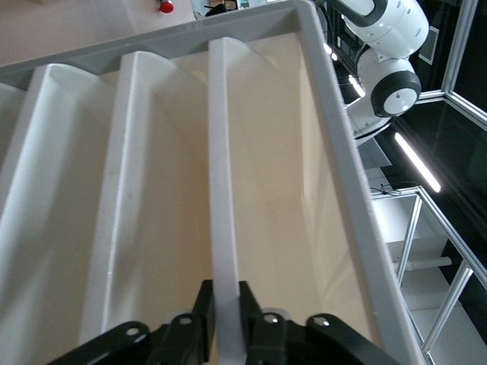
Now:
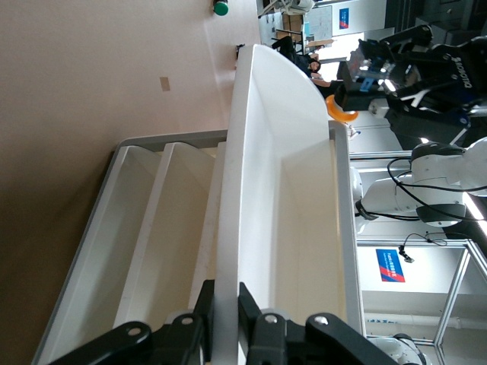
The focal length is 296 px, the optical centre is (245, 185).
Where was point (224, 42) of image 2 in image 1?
out of view
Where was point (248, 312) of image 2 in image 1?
on the gripper
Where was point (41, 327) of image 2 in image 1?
out of view
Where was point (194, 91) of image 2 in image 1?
[94, 22]
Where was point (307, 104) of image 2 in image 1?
out of view
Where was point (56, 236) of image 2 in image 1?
out of view
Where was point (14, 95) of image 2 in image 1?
out of view
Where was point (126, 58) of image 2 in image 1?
out of view
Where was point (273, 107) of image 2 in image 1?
out of view
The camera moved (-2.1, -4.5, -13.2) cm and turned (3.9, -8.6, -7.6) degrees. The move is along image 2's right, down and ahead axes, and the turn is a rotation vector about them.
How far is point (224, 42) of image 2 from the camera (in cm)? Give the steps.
In image 1: out of view, so can't triangulate
Depth by eye ≈ 86.1 cm
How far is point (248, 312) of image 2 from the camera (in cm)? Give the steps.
In image 1: it moves with the camera, so can't triangulate
Depth by eye ≈ 12.6 cm
